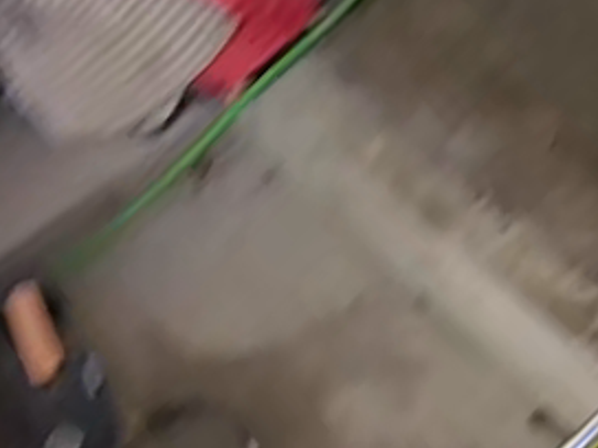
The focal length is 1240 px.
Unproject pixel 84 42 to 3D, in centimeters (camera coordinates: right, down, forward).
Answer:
(-32.0, -27.1, 183.8)

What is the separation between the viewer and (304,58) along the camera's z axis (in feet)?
6.475

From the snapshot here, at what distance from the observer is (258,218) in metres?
1.905

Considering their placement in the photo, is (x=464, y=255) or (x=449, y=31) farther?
(x=449, y=31)

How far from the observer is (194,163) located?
193.5cm

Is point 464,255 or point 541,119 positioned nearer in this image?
point 464,255

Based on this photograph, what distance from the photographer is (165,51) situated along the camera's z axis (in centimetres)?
187.5

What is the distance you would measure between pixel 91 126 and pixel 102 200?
117 millimetres

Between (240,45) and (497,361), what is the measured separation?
2.053 ft

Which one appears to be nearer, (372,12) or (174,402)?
(174,402)

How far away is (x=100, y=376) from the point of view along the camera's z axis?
1676 millimetres

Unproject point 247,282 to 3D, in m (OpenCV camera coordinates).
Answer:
(-0.079, 0.088, 1.874)

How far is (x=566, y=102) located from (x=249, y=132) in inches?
19.11

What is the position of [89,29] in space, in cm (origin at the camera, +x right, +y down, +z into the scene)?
(-31.4, -29.1, 183.7)

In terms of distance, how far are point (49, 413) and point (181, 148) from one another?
513 millimetres

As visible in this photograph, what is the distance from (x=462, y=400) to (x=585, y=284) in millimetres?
267

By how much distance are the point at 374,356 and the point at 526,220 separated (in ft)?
1.009

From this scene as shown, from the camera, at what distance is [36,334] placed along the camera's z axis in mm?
1617

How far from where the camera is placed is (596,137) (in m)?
1.778

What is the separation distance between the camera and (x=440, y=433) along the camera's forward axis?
1773 millimetres

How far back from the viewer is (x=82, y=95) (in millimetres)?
1873
